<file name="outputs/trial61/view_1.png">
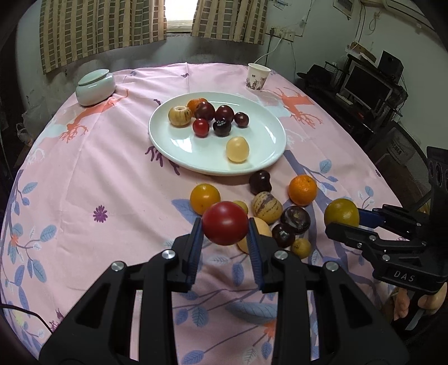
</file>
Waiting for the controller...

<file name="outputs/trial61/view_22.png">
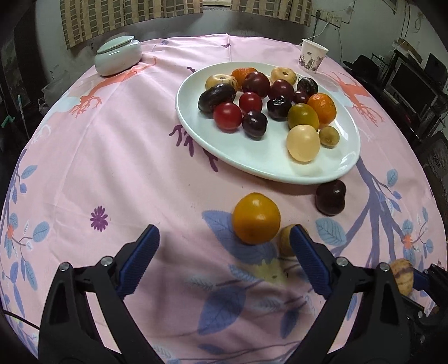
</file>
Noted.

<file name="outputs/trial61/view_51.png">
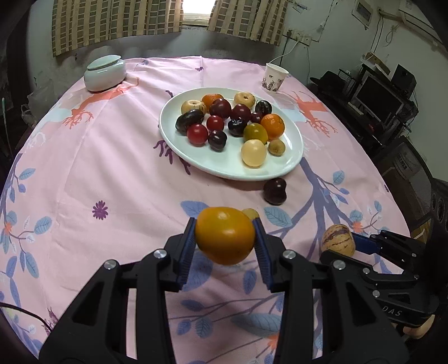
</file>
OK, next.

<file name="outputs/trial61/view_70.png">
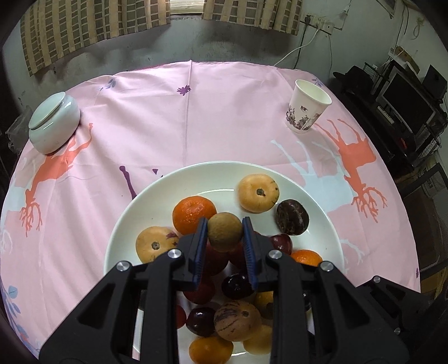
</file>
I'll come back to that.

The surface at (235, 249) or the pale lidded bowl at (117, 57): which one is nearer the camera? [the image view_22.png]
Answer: The surface at (235, 249).
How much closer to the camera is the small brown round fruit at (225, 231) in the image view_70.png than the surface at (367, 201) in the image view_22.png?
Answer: 5.4 centimeters.
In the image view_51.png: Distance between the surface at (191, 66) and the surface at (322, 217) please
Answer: 56.7 centimeters.
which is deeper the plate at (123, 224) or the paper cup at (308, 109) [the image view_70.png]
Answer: The paper cup.
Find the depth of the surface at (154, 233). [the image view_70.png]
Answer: 14.5 centimeters.
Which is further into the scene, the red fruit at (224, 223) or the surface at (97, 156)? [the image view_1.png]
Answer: The surface at (97, 156).
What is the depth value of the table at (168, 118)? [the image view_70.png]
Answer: 27.7 centimeters.
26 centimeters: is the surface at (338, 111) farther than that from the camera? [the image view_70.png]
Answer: Yes.
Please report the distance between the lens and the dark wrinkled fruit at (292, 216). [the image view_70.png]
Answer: 16.2 centimeters.
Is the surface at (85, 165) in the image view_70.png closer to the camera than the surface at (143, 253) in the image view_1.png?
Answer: No.
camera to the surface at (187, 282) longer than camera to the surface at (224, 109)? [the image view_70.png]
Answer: No.
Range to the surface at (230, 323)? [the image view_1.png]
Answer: 13.5 centimeters.
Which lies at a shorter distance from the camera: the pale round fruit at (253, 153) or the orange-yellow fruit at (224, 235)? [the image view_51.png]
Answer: The orange-yellow fruit.
